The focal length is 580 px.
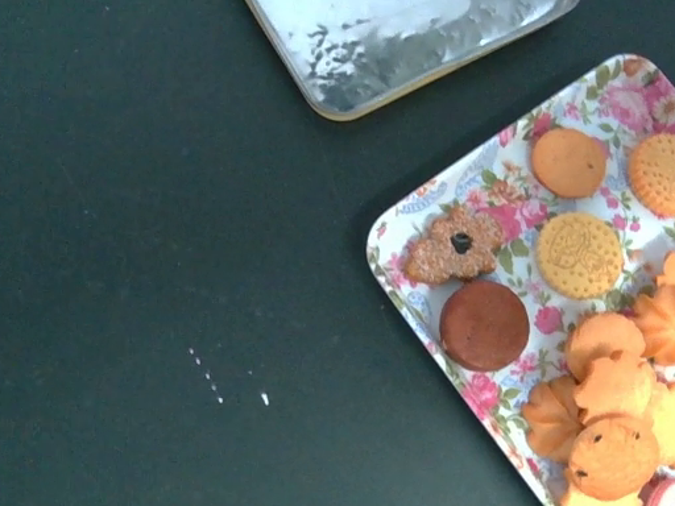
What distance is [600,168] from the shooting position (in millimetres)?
309

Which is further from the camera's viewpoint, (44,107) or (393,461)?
(44,107)

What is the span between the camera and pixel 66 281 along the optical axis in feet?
0.909

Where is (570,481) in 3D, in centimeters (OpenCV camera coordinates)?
(11.0, 10.8, 25.7)

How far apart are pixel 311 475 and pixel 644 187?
0.760 feet

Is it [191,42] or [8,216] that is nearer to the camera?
[8,216]

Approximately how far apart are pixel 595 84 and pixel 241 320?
237mm

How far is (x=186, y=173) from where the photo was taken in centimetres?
29.5

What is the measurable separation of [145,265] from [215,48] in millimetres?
122

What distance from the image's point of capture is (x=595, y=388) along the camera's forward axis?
255 millimetres

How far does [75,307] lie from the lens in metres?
0.274

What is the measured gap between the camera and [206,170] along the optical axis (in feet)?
0.972

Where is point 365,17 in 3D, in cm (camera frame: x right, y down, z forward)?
(1.6, -13.1, 32.3)

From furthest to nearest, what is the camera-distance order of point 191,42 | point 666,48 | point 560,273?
point 666,48, point 191,42, point 560,273

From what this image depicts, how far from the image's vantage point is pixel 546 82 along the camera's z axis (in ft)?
1.079

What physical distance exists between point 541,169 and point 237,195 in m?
0.161

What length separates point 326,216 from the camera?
296mm

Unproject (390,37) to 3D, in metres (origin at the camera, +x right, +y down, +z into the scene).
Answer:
(0.030, -0.120, 0.322)

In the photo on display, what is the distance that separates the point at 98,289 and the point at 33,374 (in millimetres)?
46

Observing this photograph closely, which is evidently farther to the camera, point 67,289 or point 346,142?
point 346,142

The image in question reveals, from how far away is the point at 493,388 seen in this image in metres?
0.280

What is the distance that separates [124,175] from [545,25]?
25.2 cm

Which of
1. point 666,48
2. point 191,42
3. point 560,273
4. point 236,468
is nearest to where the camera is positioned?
point 236,468
